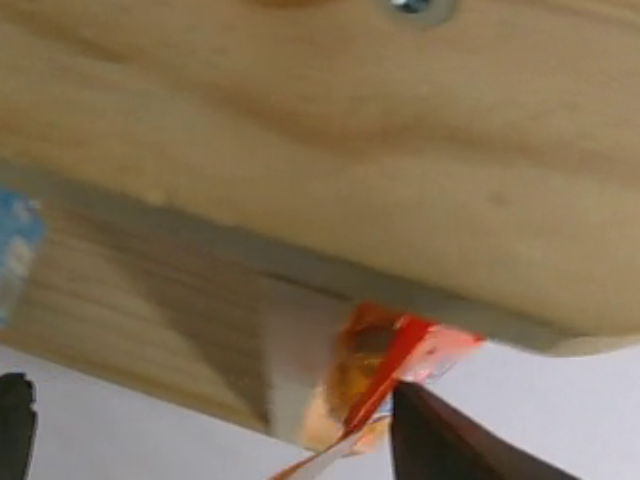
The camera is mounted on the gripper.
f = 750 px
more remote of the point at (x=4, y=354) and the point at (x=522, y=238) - The point at (x=4, y=354)
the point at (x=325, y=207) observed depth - 88 mm
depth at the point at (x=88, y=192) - 90 mm
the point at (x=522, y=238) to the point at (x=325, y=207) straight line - 23 mm
